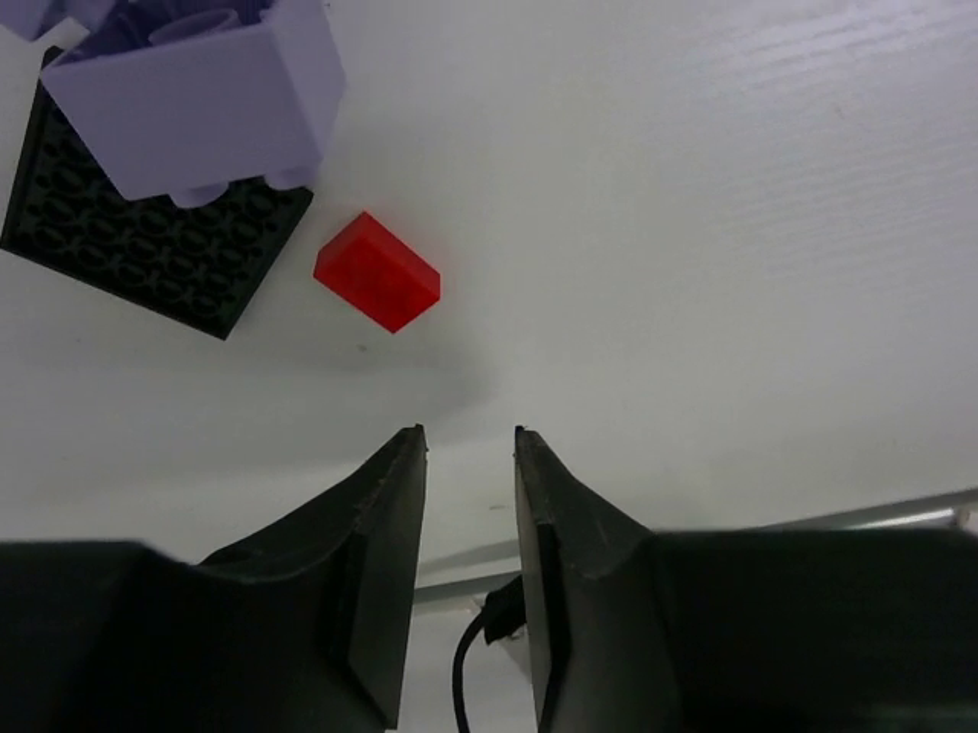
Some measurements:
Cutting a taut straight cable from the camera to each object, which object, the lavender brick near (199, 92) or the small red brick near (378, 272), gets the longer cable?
the small red brick
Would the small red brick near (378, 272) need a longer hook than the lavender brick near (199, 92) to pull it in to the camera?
yes
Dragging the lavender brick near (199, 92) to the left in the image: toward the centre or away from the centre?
away from the centre
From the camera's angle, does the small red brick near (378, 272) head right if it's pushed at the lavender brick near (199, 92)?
no
